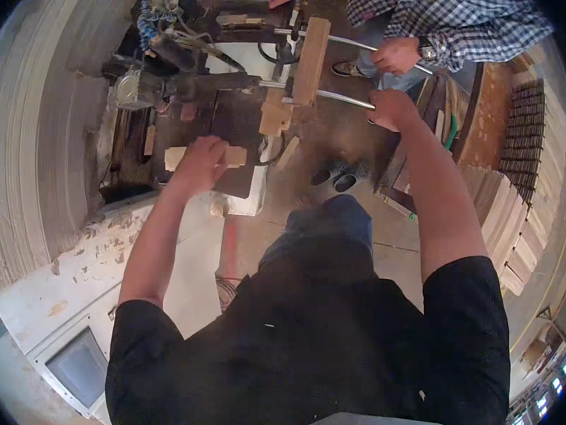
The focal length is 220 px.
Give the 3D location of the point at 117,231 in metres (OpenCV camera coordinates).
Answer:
(-0.419, 0.047, 0.434)

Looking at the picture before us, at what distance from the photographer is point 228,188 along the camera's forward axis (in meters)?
0.523

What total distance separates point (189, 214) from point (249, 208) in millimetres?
417

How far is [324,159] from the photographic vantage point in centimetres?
123.1

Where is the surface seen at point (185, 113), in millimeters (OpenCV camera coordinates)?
(-265, -272, 507)

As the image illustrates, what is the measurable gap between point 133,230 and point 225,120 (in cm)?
39.1

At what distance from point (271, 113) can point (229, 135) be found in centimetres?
11.8

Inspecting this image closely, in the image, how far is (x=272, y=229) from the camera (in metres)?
1.506

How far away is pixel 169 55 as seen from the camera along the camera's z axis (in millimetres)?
343

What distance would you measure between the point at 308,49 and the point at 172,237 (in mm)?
500

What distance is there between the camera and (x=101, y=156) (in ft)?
3.479

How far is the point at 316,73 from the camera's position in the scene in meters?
0.408

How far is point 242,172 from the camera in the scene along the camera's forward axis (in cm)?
52.8

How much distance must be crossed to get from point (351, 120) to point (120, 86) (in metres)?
1.213

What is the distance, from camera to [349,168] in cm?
122.2

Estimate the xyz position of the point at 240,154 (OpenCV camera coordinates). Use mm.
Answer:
(-104, -142, 515)

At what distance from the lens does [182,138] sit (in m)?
0.524
